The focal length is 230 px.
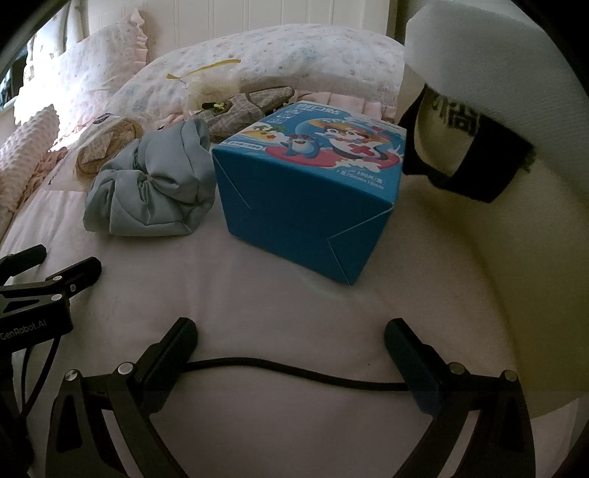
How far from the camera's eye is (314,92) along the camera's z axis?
0.828 feet

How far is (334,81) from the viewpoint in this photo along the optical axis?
23.6 centimetres

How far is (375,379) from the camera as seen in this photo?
0.073 metres

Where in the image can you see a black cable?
(294, 372)

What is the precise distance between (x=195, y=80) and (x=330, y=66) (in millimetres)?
195

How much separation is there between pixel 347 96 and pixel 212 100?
0.192 meters

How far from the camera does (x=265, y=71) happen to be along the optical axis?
0.223 m

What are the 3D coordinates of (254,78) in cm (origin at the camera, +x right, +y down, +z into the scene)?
(-5.0, -23.3, 23.1)

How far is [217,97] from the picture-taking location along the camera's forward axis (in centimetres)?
25.0

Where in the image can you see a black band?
(471,161)

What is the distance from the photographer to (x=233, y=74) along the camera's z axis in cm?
22.8

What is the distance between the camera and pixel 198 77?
0.758 feet

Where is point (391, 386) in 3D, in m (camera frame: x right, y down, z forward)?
(0.040, 0.054, 0.070)

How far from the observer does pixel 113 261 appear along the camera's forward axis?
104 millimetres
